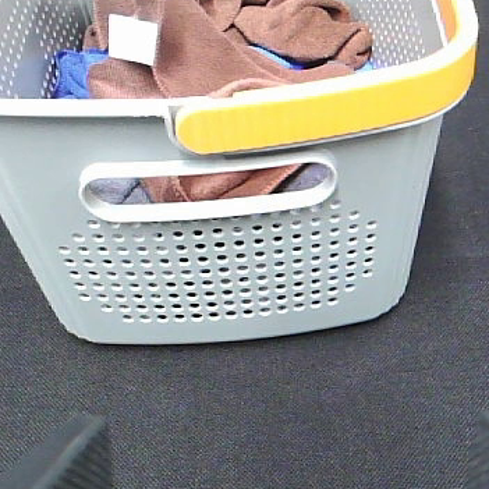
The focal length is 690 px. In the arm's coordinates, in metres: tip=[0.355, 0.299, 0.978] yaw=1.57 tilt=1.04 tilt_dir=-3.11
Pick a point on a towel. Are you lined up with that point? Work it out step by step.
Towel: pixel (180, 77)
Where the gripper would land if it went straight down: below the image
Gap right in the image ≈ -0.076 m
Gap up in the image ≈ 0.355 m
Image right, in the arm's axes = (cos(yaw), sin(yaw)) = (cos(1.57), sin(1.57)) = (0.001, 1.000)
Image up, in the arm's axes = (-sin(yaw), cos(yaw)) = (-1.000, 0.001)
Move = gap right × image right + gap up × image up = -0.076 × (0.001, 1.000) + 0.355 × (-1.000, 0.001) = (-0.355, -0.076) m
Target = tip + move = (0.355, 0.299) + (-0.355, -0.076) = (0.000, 0.223) m
Distance to move = √((-0.355)² + (-0.076)²) = 0.363 m
Lined up (within 0.02 m)? 0.363 ≥ 0.02, so no
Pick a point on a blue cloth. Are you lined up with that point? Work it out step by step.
Blue cloth: pixel (74, 74)
Where the gripper would land if it went straight down: below the image
Gap right in the image ≈ -0.157 m
Gap up in the image ≈ 0.380 m
Image right, in the arm's axes = (cos(yaw), sin(yaw)) = (cos(1.57), sin(1.57)) = (0.001, 1.000)
Image up, in the arm's axes = (-sin(yaw), cos(yaw)) = (-1.000, 0.001)
Move = gap right × image right + gap up × image up = -0.157 × (0.001, 1.000) + 0.380 × (-1.000, 0.001) = (-0.380, -0.157) m
Target = tip + move = (0.355, 0.299) + (-0.380, -0.157) = (-0.025, 0.142) m
Distance to move = √((-0.380)² + (-0.157)²) = 0.411 m
Lined up (within 0.02 m)? 0.411 ≥ 0.02, so no
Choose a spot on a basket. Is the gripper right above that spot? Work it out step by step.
Basket: pixel (219, 272)
Where the gripper would land if it went straight down: below the image
Gap right in the image ≈ -0.041 m
Gap up in the image ≈ 0.192 m
Image right, in the arm's axes = (cos(yaw), sin(yaw)) = (cos(1.57), sin(1.57)) = (0.001, 1.000)
Image up, in the arm's axes = (-sin(yaw), cos(yaw)) = (-1.000, 0.001)
Move = gap right × image right + gap up × image up = -0.041 × (0.001, 1.000) + 0.192 × (-1.000, 0.001) = (-0.192, -0.041) m
Target = tip + move = (0.355, 0.299) + (-0.192, -0.041) = (0.163, 0.258) m
Distance to move = √((-0.192)² + (-0.041)²) = 0.196 m
Lined up (within 0.02 m)? 0.196 ≥ 0.02, so no
